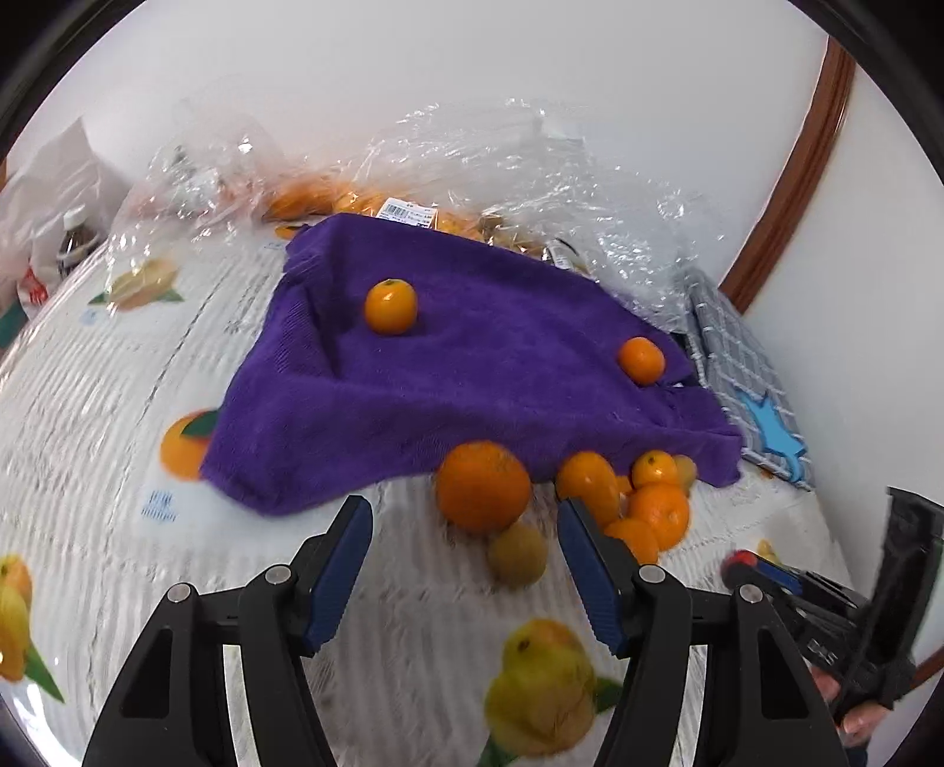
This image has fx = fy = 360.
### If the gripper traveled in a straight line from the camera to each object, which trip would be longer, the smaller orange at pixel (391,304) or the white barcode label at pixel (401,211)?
The white barcode label.

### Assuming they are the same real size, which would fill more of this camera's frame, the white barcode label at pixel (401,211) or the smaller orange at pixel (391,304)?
The smaller orange.

